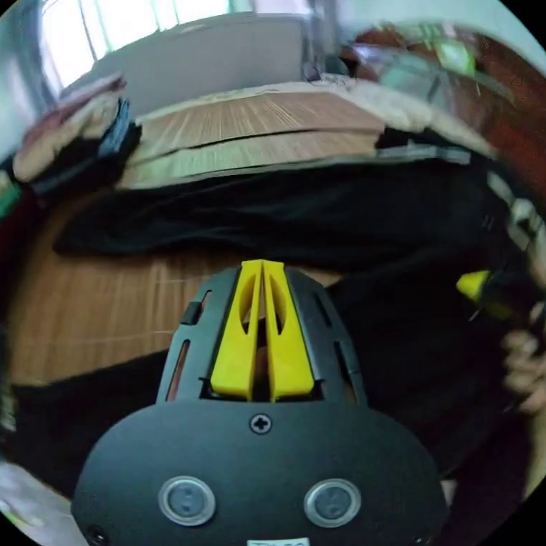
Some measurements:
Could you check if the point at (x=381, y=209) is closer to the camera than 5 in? nope
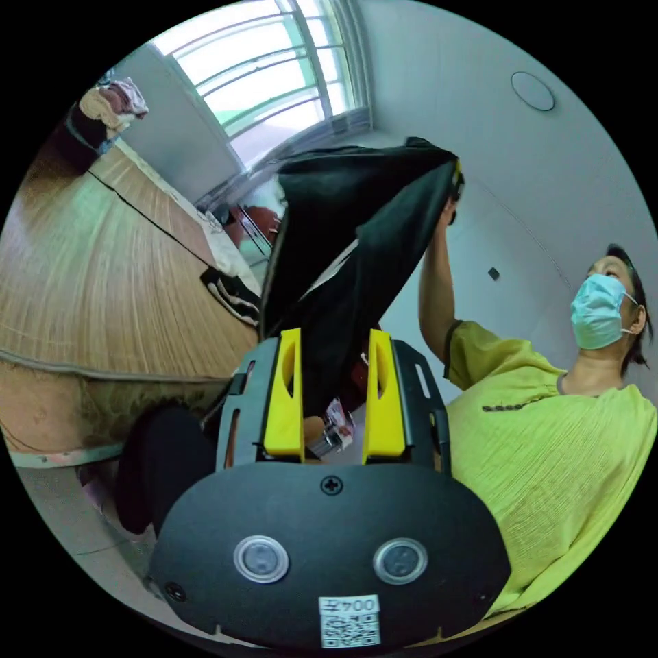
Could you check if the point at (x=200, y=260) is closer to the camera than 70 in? yep
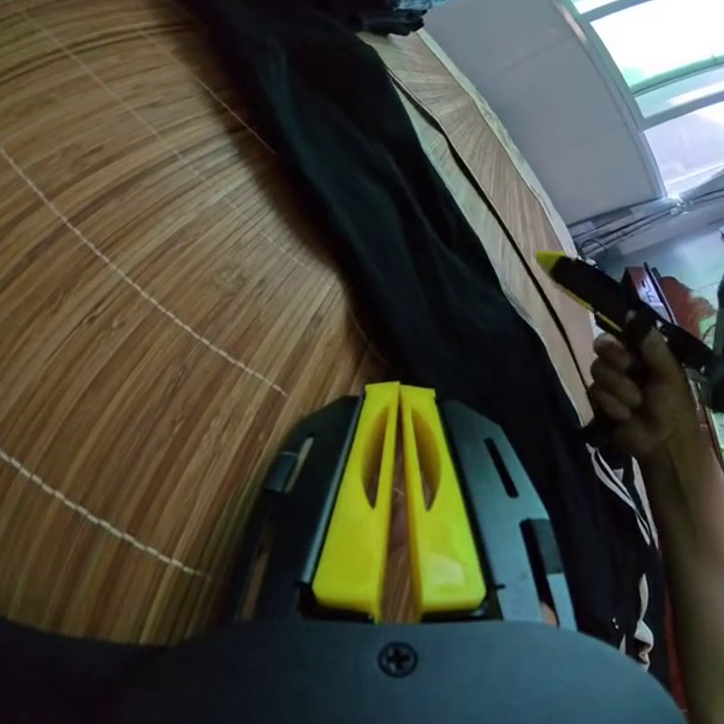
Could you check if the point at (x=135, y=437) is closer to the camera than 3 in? nope
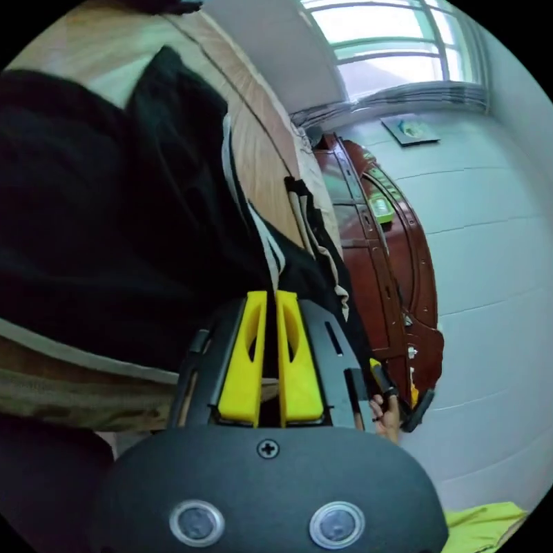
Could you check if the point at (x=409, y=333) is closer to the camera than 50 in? yep
